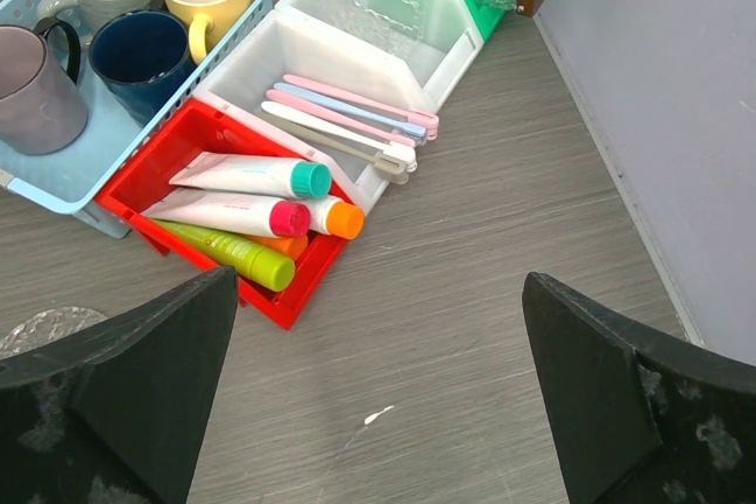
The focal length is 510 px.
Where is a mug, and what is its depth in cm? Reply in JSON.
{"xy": [0, 75], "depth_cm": 45.9}
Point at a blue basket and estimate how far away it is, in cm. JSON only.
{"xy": [58, 180], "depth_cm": 48.1}
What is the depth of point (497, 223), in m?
0.484
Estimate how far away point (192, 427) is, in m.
0.119
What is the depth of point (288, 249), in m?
0.401
